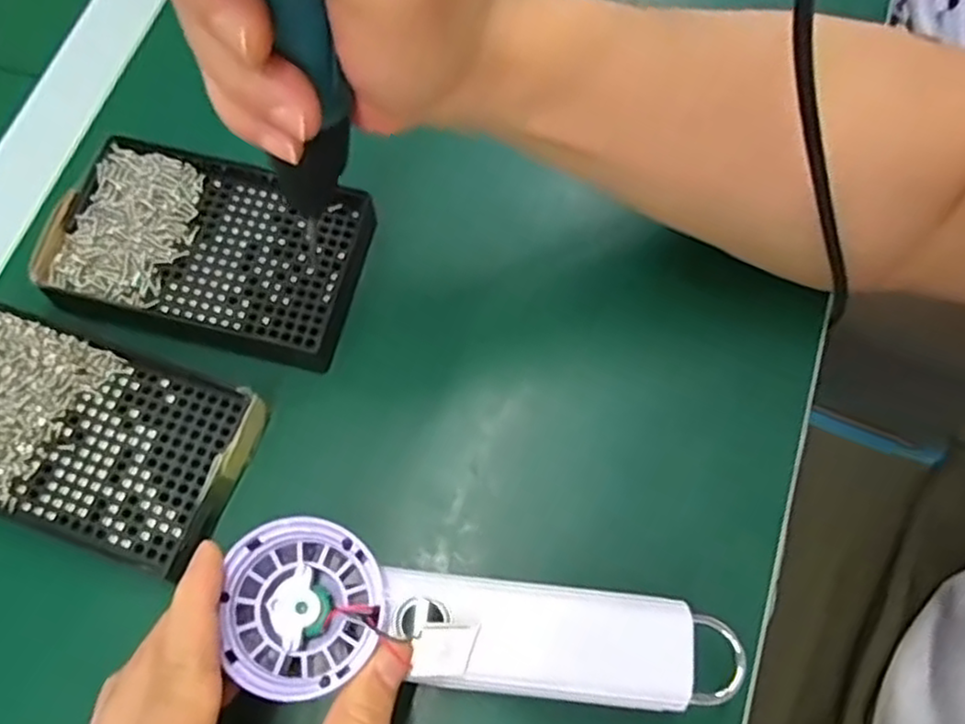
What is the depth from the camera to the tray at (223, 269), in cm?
34.4
